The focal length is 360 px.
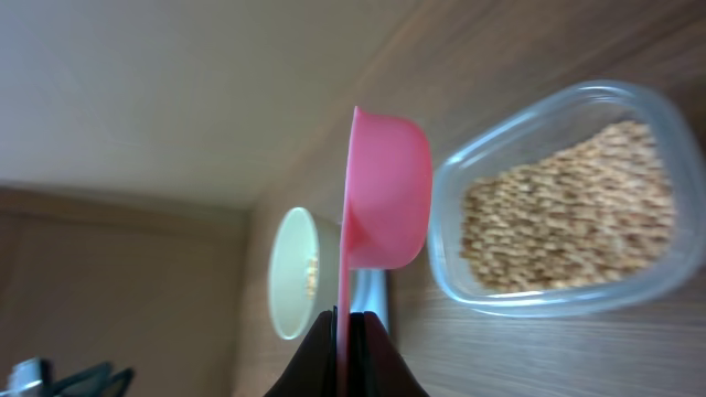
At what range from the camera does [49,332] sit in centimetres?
93.0

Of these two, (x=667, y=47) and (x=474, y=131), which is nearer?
(x=667, y=47)

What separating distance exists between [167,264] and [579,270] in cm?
114.8

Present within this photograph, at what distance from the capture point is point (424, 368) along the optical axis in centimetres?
36.7

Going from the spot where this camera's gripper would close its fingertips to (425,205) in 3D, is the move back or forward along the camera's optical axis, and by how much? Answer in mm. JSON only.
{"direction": "forward", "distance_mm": 46}

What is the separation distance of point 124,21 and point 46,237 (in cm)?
81.2

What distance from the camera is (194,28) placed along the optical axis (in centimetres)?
51.8

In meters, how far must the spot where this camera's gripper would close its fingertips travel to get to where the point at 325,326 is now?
0.016

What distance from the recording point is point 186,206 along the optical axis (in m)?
1.176

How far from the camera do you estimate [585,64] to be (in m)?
0.265

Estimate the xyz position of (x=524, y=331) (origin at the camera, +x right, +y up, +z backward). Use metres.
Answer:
(0.136, -0.104, -0.276)

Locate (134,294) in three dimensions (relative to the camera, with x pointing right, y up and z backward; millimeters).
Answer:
(-631, -284, -1039)

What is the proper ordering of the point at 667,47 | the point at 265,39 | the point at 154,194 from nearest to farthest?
the point at 667,47
the point at 265,39
the point at 154,194

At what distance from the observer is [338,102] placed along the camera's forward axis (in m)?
0.674

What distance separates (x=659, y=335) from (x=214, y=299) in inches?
44.82

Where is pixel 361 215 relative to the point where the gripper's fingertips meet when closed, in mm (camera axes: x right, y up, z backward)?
(5, 28, -41)

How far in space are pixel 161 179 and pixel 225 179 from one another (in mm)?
177

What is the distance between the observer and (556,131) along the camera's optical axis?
0.735 feet

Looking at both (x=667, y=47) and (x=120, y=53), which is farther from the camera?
(x=120, y=53)

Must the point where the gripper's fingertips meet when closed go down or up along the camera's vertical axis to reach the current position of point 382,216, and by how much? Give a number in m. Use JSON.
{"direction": "up", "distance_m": 0.028}

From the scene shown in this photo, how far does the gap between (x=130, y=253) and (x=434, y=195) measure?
3.547 feet

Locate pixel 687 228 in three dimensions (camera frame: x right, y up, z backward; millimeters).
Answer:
(158, -14, -166)

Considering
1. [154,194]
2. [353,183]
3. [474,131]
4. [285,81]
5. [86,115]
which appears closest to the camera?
[353,183]

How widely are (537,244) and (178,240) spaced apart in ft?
3.719

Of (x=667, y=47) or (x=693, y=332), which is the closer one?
(x=693, y=332)

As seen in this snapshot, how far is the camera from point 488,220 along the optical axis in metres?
0.250

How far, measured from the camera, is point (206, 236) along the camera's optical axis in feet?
3.873
